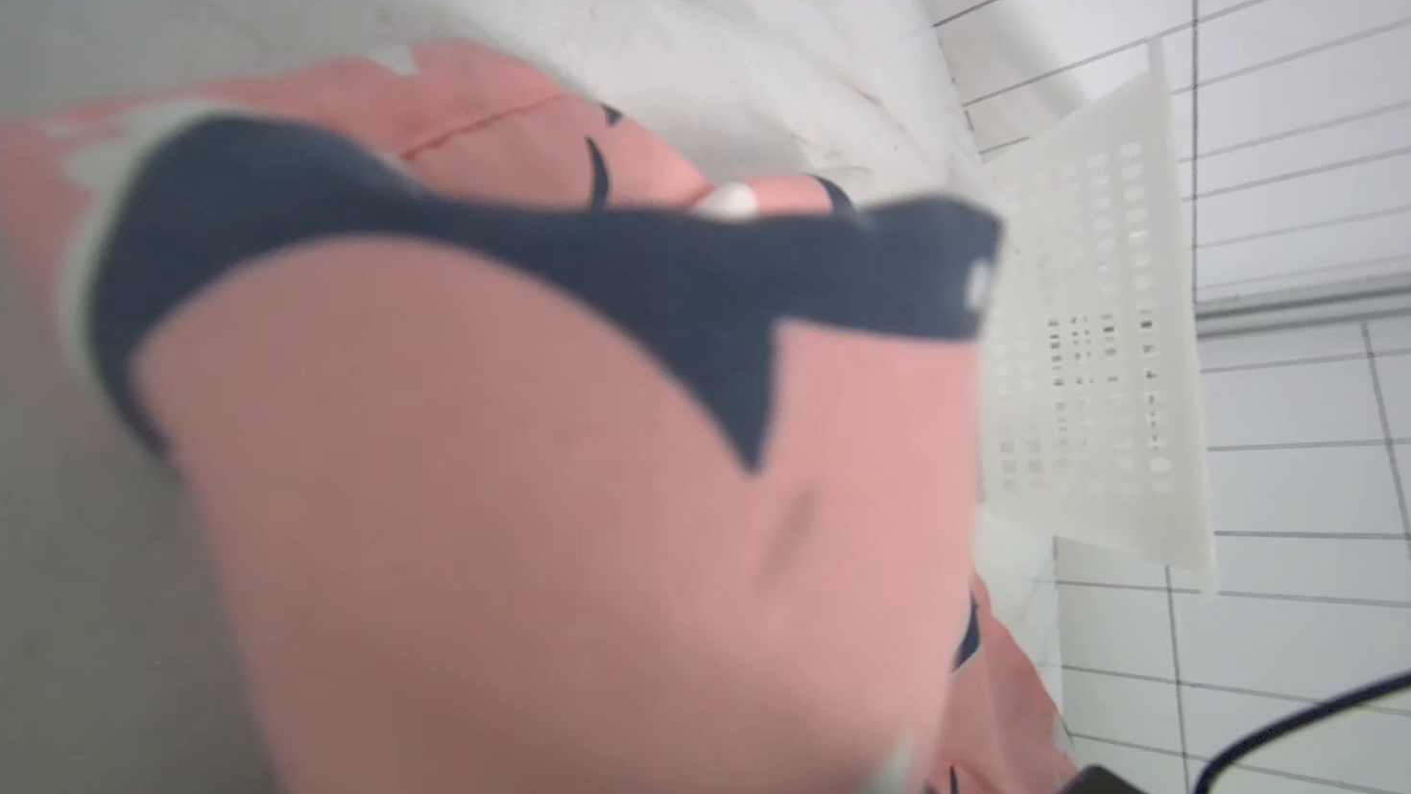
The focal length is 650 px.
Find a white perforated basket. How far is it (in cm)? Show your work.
Pixel: (1096, 468)
Endpoints: (1066, 119), (1100, 545)
Apparent size = sqrt((1100 - 1066)^2 + (545 - 119)^2) = 427 px
Real size ≈ 21.9 cm
Distance from the camera = focal length * real size / apparent size = 650 * 21.9 / 427 = 33.3 cm
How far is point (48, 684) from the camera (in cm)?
6.5
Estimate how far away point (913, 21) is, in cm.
38.6
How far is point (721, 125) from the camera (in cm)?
18.4
